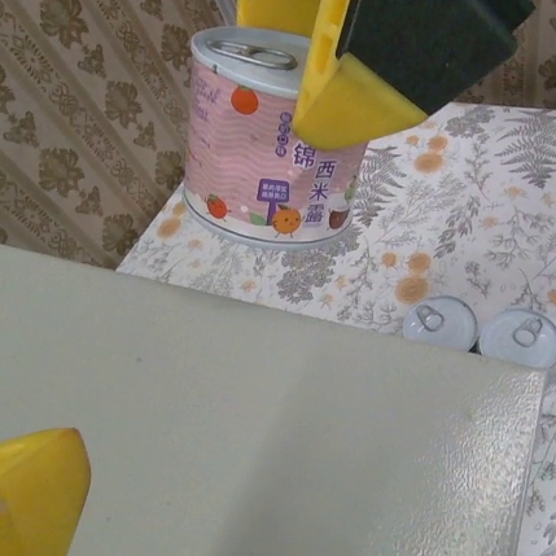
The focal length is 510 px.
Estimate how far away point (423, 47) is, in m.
0.14
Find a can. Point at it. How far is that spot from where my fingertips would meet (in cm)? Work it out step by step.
Where the fingertips would meet: pixel (338, 448), depth ≈ 9.4 cm
Can: pixel (262, 188), depth ≈ 18.1 cm
Ahead = object depth - fingertip depth = 18.1 - 9.4 = 8.7 cm
Right of the fingertips ≈ -2.5 cm
Down from the fingertips ≈ -6.1 cm
Straight-line distance = √(ahead² + right² + down²) = √(8.7² + (-2.5)² + (-6.1)²) = 10.9 cm
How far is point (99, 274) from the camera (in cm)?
25.4
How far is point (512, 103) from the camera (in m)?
0.82
